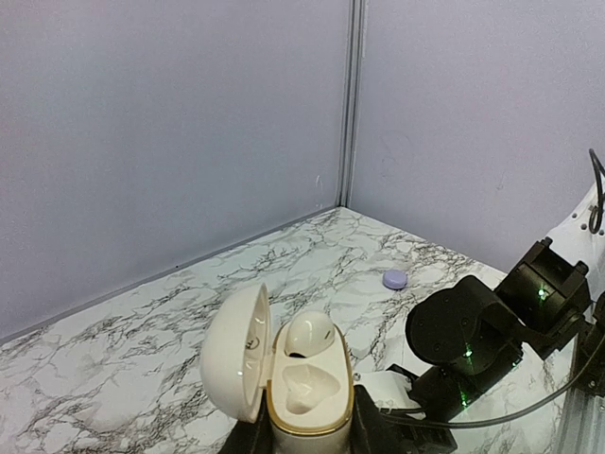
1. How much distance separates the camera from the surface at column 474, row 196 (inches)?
27.8 inches
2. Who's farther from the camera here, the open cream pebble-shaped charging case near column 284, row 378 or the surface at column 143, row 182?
The surface at column 143, row 182
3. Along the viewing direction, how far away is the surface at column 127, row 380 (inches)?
14.4 inches
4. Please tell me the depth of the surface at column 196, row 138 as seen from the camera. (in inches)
23.1 inches
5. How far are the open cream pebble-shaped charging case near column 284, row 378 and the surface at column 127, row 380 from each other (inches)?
16.2 inches
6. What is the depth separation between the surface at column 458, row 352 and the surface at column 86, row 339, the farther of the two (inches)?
8.9 inches
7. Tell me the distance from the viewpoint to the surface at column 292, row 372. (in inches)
3.3 inches
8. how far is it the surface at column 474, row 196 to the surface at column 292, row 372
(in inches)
29.7 inches
